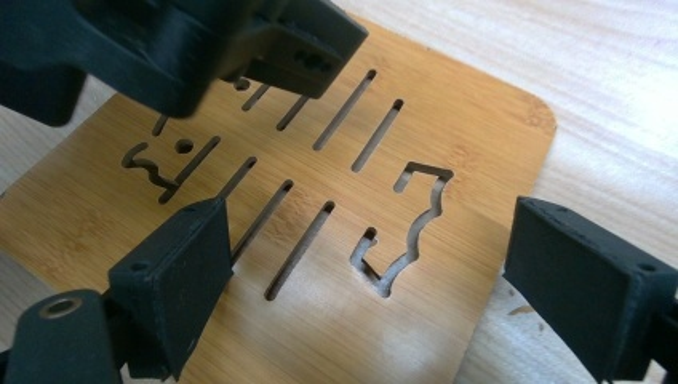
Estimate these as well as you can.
Question: Not the pixel distance, the real one: how far is the surface at (107, 205) from the surface at (301, 277) (centimeters)?
Answer: 7.0 centimeters

Question: Give an estimate of the distance between the surface at (272, 213) and the slotted bamboo board at (448, 144). Give it in centimeters.
Answer: 6.5 centimeters

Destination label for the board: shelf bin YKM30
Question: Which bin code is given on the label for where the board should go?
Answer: YKM30

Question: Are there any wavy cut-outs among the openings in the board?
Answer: Yes, there are.

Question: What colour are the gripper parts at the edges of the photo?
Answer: The gripper parts are black.

Question: how far away is the surface at (301, 277) from the camera in this shot
Give it in centimeters.
Answer: 10.7 centimeters

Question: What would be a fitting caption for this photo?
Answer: A slotted wooden board lies on a pale tabletop beneath a robot gripper.

